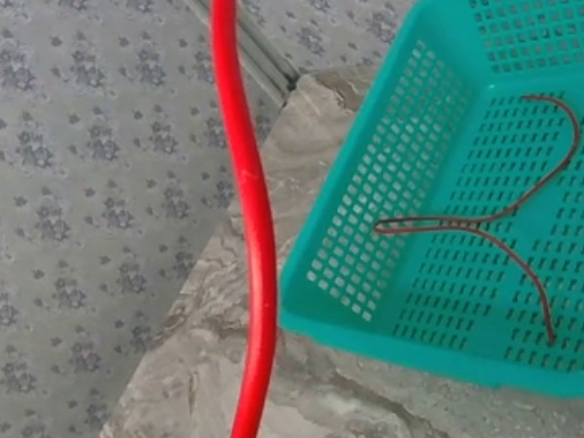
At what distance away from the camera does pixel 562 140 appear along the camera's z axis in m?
0.561

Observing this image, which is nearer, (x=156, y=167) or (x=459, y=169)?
(x=459, y=169)

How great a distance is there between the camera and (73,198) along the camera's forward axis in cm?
73.6

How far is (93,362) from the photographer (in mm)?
767

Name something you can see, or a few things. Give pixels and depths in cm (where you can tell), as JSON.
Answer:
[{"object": "red strand", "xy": [250, 216]}, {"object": "brown cable", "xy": [526, 198]}, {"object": "teal basket", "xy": [380, 200], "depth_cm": 56.9}]

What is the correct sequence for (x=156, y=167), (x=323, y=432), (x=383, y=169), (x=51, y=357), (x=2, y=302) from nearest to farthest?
(x=323, y=432) → (x=383, y=169) → (x=2, y=302) → (x=51, y=357) → (x=156, y=167)

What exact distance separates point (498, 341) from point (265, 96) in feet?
1.803

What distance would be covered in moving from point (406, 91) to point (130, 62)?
35.9cm

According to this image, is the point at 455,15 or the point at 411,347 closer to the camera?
the point at 411,347

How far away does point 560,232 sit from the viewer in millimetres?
510

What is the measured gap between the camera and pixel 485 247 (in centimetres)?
54.1

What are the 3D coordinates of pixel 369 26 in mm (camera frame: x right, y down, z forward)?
(87, -221, 773)

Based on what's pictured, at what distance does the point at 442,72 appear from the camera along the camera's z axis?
24.47 inches

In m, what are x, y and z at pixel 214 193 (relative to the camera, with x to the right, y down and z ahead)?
(-0.108, -0.034, 0.882)

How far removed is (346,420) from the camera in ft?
1.721

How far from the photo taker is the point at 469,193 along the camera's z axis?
58.5cm

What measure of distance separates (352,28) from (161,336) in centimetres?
43.2

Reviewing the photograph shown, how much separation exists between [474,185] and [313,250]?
16.6cm
